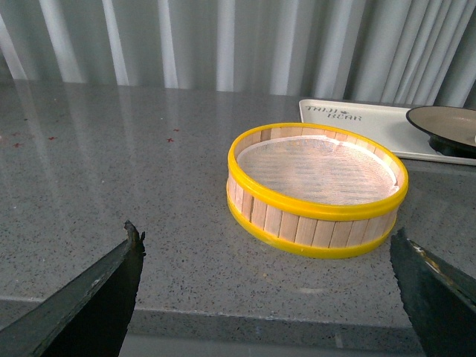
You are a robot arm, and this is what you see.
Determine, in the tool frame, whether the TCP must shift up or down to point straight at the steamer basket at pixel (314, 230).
down
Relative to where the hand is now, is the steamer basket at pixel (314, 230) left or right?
right
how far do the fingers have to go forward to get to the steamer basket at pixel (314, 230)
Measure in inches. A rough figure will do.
6
